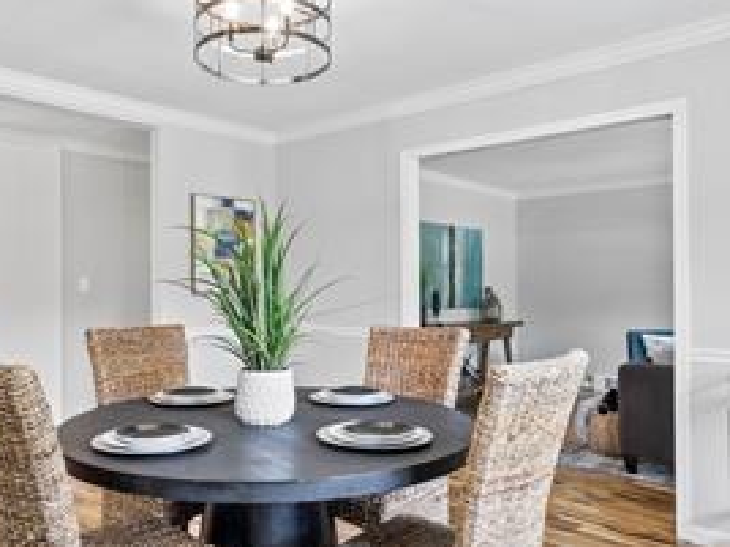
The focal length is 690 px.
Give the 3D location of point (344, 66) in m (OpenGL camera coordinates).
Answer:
(-0.13, 1.13, -3.87)

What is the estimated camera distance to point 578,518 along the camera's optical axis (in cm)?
357

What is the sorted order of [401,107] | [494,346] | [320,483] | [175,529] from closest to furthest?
[320,483] < [175,529] < [401,107] < [494,346]

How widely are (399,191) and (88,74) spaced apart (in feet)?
6.61

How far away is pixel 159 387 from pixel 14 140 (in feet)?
11.1

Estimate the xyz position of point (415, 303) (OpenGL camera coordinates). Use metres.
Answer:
(0.30, -0.20, -4.51)

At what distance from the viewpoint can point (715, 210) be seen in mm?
3323

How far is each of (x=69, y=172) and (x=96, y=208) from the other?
36cm

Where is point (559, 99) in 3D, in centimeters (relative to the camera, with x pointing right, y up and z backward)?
(103, 93, -386)

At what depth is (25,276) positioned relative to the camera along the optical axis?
5414 mm

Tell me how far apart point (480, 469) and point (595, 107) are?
2.75 metres

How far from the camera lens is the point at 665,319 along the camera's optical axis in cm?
801

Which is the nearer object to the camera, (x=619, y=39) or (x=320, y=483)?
(x=320, y=483)

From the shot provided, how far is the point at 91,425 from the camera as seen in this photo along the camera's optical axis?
2.00 m

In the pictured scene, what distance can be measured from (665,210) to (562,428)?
694 centimetres

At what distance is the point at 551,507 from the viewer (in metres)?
3.73

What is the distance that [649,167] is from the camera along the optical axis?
24.4 feet

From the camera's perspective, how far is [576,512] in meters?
3.65

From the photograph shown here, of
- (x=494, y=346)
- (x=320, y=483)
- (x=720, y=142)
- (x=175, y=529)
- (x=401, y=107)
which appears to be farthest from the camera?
(x=494, y=346)

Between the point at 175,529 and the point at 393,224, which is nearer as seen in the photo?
the point at 175,529

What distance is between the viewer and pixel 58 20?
3.08 m

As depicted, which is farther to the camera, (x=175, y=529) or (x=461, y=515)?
(x=175, y=529)

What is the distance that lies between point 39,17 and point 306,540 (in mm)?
2545
